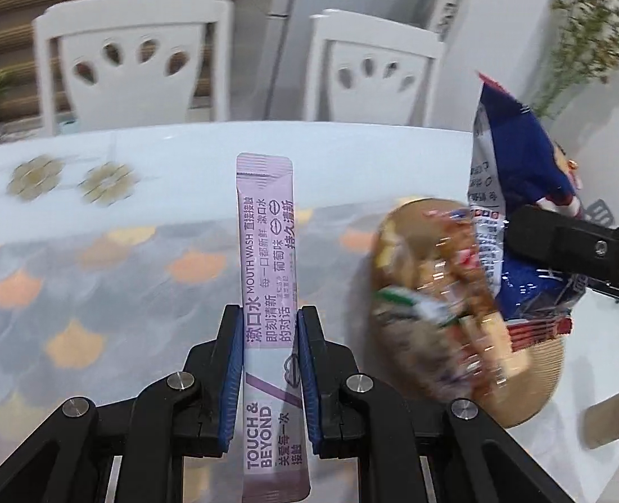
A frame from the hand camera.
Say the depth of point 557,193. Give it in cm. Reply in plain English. It's 10.4 cm away.
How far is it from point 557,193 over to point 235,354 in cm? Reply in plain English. Straight line: 12.6 cm.
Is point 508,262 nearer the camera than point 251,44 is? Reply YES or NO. YES
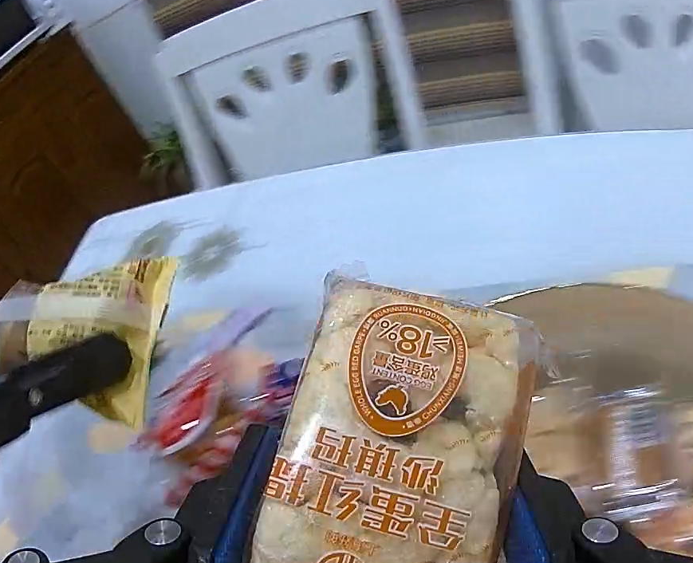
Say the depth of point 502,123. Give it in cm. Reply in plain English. It's 167.2 cm away.
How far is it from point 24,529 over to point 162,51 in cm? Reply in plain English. Straight line: 64.4 cm.
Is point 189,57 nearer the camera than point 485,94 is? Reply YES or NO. YES
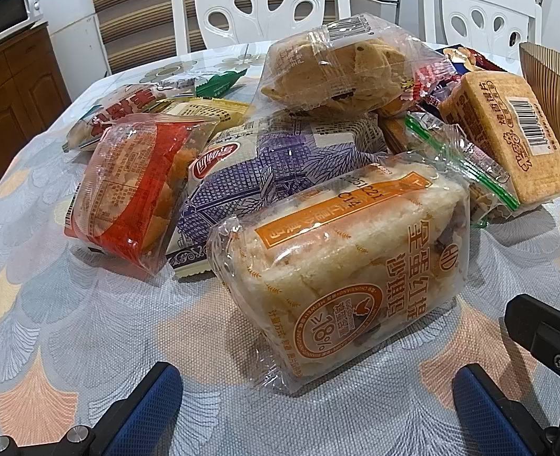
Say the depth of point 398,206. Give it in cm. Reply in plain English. It's 8.9 cm away.
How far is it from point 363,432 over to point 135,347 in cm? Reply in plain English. Straight line: 9.1 cm.
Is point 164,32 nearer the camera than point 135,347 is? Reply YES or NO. NO
